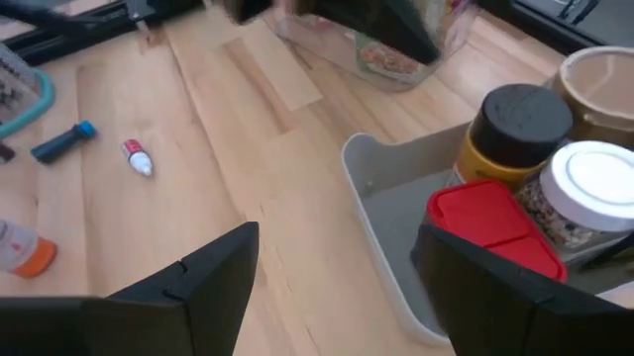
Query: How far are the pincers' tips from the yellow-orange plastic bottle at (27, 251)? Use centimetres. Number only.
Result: 29.9
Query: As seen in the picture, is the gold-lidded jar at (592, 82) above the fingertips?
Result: yes
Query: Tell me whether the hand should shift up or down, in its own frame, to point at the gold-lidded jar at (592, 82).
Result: up
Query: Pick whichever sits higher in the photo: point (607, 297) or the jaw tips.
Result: the jaw tips
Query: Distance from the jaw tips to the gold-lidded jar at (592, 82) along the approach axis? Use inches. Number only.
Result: 3.6
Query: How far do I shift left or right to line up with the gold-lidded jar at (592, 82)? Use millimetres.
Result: right 145
